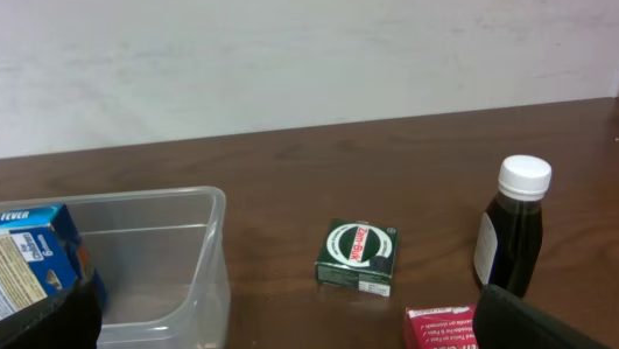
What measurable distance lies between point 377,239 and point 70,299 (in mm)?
279

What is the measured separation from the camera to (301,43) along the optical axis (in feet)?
1.79

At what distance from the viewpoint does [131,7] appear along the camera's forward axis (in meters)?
0.50

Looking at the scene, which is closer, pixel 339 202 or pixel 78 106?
pixel 339 202

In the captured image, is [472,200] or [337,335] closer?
[337,335]

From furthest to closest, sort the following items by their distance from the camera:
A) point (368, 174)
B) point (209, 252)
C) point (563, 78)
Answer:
1. point (563, 78)
2. point (368, 174)
3. point (209, 252)

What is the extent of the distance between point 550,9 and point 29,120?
2.617 ft

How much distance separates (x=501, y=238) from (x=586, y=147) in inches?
12.73

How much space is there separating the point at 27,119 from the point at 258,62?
372mm

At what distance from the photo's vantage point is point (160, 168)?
52.3 centimetres

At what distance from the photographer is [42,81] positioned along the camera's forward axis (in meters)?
0.53

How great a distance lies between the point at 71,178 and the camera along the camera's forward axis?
0.52 metres

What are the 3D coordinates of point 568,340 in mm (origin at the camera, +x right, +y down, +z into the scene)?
(46, 30, 70)

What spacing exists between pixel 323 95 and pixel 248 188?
0.21 meters

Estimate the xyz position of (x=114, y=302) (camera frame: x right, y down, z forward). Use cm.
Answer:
(-16.8, 11.1, 31.6)

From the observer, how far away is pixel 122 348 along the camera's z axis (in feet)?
0.62

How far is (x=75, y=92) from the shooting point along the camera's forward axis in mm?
547

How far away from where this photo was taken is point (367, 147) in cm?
53.5

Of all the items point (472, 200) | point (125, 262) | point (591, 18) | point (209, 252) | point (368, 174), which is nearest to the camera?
point (209, 252)

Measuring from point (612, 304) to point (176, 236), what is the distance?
33.8 cm

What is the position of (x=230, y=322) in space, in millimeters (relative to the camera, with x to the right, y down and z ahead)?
(-63, 117, 295)

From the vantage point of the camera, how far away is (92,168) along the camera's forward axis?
53.7cm

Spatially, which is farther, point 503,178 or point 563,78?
point 563,78
